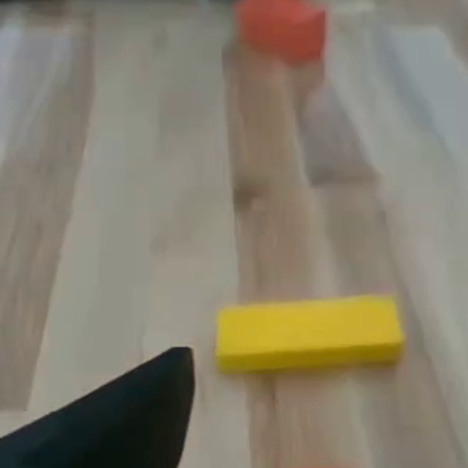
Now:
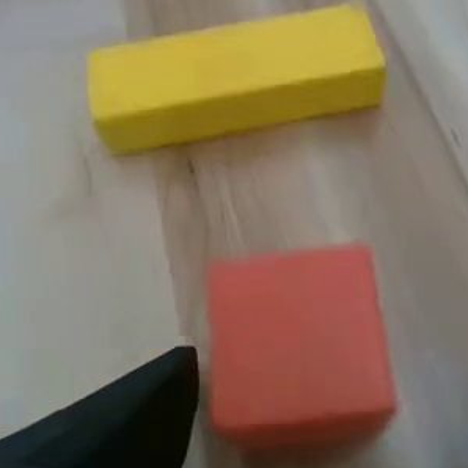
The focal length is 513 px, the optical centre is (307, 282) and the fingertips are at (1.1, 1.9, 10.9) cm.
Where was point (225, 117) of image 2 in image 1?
[299, 361]
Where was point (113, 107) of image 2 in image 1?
[232, 349]
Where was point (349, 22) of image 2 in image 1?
[384, 310]
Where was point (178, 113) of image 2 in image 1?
[271, 357]
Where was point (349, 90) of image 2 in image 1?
[379, 352]
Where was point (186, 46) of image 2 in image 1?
[281, 315]
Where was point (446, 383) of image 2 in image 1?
out of view
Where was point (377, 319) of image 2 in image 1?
out of view
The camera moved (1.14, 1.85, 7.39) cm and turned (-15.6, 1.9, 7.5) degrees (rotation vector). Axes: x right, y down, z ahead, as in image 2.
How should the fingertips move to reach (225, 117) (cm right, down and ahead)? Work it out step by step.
Match in image 1: (299, 361)
Lens distortion: small
With the camera's turn undone = (299, 361) rotated by (15.6, -1.9, -7.5) degrees = (283, 222)
Parallax in y = 222 − 117 = 105 px
Pixels from centre = 222 − 282 = -60 px
Depth = (focal length × move down − pixels from centre × move ahead) / parallax = (513 × 1.85 − (-60) × 7.39) / 105 = (949.05 − (-443.4)) / 105 = 1392.45 / 105 = 13.3 cm
Right of the camera = (x − centre x) × depth / focal length = (225 − 307) × 13.3 / 513 = -2.1 cm
Down from the camera = (y − centre y) × depth / focal length = (117 − 282) × 13.3 / 513 = -4.3 cm
Offset = (right, down, depth) − fingertips = (-2.1, -4.3, 13.3) − (1.1, 1.9, 10.9) = (-3.2, -6.2, 2.4) cm
Between the fingers? no
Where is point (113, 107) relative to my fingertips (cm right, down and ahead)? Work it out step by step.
Match in image 1: (232, 349)
Lens distortion: small
With the camera's turn undone = (232, 349) rotated by (15.6, -1.9, -7.5) degrees = (215, 219)
Parallax in y = 219 − 107 = 112 px
Pixels from centre = 219 − 282 = -63 px
Depth = (focal length × move down − pixels from centre × move ahead) / parallax = (513 × 1.85 − (-63) × 7.39) / 112 = (949.05 − (-465.57)) / 112 = 1414.62 / 112 = 12.6 cm
Right of the camera = (x − centre x) × depth / focal length = (113 − 307) × 12.6 / 513 = -4.8 cm
Down from the camera = (y − centre y) × depth / focal length = (107 − 282) × 12.6 / 513 = -4.3 cm
Offset = (right, down, depth) − fingertips = (-4.8, -4.3, 12.6) − (1.1, 1.9, 10.9) = (-5.9, -6.2, 1.7) cm
Between the fingers? no
